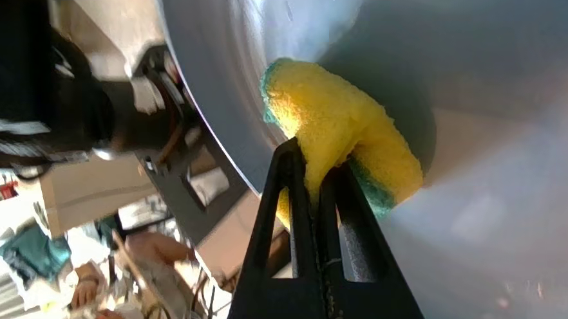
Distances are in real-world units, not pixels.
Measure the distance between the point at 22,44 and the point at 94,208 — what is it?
156.5cm

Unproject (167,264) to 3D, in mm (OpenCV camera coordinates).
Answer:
(-586, 525, 2044)

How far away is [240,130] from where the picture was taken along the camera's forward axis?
21.5 cm

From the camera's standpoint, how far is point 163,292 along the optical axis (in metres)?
1.830

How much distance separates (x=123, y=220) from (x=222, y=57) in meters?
2.052

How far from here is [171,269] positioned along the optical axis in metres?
2.036

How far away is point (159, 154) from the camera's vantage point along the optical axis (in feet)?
1.574

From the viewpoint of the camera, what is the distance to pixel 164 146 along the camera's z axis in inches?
18.58

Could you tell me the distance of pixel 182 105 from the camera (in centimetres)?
46.1

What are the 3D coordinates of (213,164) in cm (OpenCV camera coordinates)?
(-7.9, 0.6, 46.0)

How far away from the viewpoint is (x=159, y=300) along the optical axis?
177.2cm

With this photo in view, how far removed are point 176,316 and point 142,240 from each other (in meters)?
0.442

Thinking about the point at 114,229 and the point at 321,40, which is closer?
the point at 321,40

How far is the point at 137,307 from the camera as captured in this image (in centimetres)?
180.5

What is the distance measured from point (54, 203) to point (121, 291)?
61.3cm

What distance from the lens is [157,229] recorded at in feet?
7.294

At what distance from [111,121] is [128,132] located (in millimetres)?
20

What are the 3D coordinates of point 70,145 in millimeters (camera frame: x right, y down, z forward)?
(-194, -13, 371)

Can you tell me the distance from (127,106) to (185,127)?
0.070m
